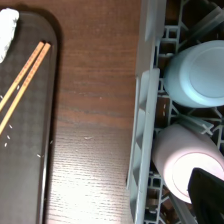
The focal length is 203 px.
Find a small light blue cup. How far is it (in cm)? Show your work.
Location: (210, 71)
Edge pixels: (204, 42), (212, 106)
Apparent span = sqrt((212 - 204)**2 + (106 - 42)**2) = 64 px
Actual span ~ 5.6 cm
Depth = focal length * actual span / apparent span = 203 * 5.6 / 64 = 17.8 cm
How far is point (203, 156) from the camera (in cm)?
17.9
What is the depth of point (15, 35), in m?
0.30
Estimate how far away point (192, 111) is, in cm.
26.0
